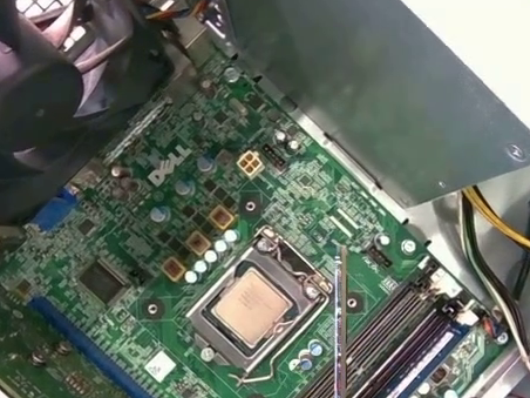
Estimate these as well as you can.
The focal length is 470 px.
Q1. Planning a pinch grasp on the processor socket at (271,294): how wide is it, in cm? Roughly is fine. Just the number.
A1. 7

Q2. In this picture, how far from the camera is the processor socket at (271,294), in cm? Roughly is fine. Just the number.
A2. 24

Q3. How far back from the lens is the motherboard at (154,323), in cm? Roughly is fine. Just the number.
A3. 25

